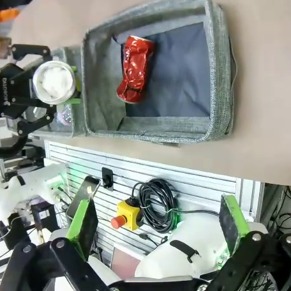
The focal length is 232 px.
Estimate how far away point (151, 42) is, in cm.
39.6
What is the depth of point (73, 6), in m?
0.58
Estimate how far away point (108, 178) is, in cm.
81.4
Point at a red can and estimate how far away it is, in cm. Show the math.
Location: (134, 69)
Endpoints: (122, 67), (147, 73)
Apparent size = sqrt((147 - 122)**2 + (73 - 67)**2) = 26 px
Physical size ~ 4.9 cm
Depth = focal length * physical size / apparent size = 232 * 4.9 / 26 = 43.7 cm
